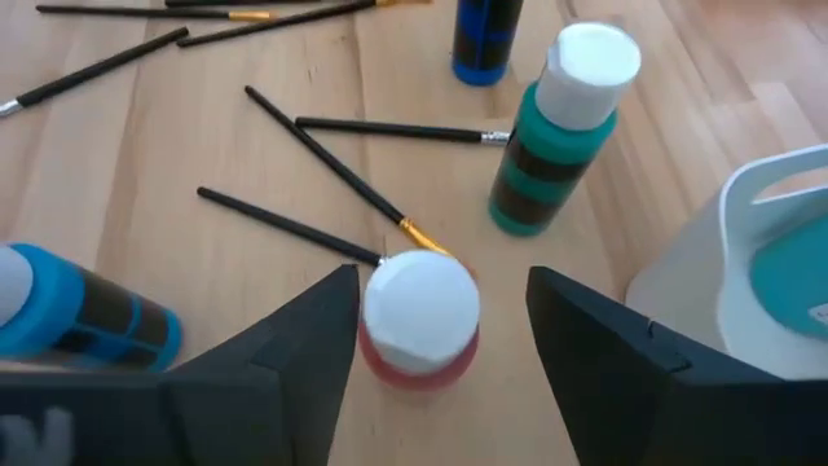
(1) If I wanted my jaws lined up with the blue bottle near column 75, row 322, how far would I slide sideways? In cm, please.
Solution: left: 11.5 cm
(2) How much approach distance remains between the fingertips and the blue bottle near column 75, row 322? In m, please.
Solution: ~0.015 m
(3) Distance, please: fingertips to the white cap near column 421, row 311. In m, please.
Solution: ~0.019 m
